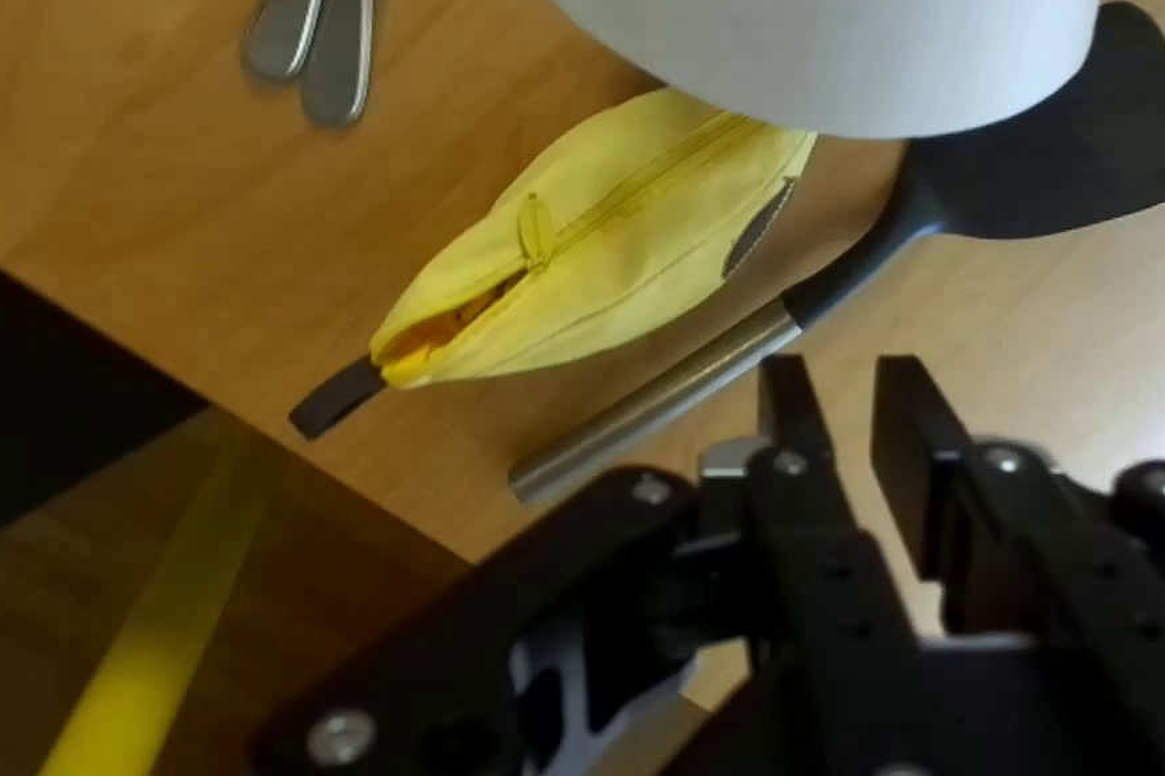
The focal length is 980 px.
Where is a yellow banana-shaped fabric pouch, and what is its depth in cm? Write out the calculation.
Location: (600, 243)
Opposite edges: (488, 212), (618, 344)
Size in pixels = √((618 - 488)² + (344 - 212)²) = 185 px
Actual size ≈ 7.6 cm
Distance from the camera = focal length × actual size / size in pixels = 980 × 7.6 / 185 = 40.3 cm
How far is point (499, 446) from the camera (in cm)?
47.2
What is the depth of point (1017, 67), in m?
0.18
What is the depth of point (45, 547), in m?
1.37
